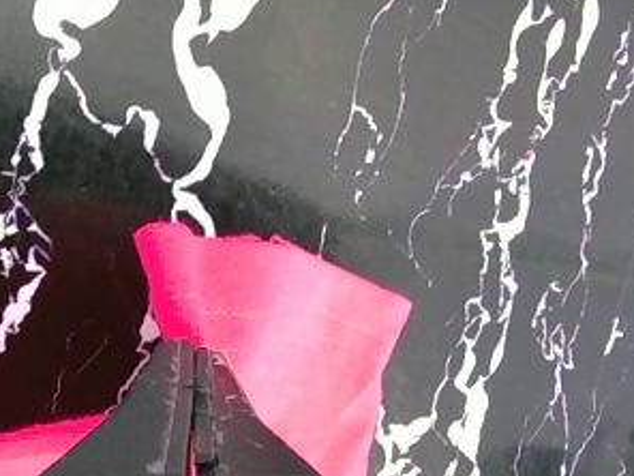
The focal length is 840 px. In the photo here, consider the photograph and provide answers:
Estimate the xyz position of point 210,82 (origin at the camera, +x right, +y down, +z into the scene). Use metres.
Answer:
(-0.031, -0.045, 0.242)

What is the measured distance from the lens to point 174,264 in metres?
0.236

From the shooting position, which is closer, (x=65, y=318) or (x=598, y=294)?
(x=65, y=318)

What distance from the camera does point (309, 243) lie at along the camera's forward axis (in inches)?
10.58

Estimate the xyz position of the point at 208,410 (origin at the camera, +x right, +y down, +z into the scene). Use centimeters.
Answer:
(-1.4, 2.3, 10.8)

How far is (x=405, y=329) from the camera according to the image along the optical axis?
29.7 centimetres

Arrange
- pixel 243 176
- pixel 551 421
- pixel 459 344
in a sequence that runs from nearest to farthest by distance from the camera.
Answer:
pixel 243 176 → pixel 459 344 → pixel 551 421

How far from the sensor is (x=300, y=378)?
0.854 feet

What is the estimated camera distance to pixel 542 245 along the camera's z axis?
334 mm

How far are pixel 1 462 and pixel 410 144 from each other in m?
0.165

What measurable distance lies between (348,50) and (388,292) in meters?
0.081

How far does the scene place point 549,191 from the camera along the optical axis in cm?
33.3

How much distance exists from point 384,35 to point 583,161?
0.110 metres

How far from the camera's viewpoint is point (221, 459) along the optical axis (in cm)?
9.1

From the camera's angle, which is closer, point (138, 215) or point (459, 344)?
point (138, 215)

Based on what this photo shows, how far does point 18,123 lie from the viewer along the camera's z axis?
8.26 inches

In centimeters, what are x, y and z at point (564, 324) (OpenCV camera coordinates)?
(9.7, 3.5, 34.7)

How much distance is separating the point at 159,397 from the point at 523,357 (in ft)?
0.805

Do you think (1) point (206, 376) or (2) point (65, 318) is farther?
(2) point (65, 318)

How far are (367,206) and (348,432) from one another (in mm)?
75

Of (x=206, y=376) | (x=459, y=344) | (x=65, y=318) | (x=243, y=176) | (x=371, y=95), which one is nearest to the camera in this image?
(x=206, y=376)

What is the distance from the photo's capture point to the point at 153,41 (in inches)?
9.04

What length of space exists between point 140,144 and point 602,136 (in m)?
0.199
